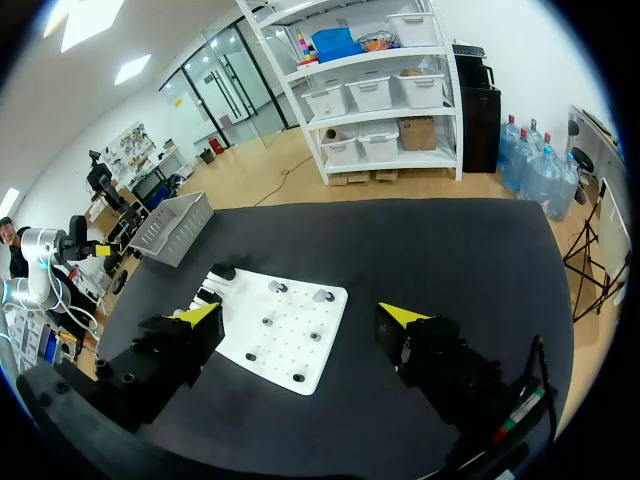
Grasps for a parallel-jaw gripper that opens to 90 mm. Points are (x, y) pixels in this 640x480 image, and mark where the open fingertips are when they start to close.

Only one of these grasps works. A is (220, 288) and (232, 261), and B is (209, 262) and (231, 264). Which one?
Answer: A

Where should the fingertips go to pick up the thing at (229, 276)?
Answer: [[220, 286], [231, 263]]

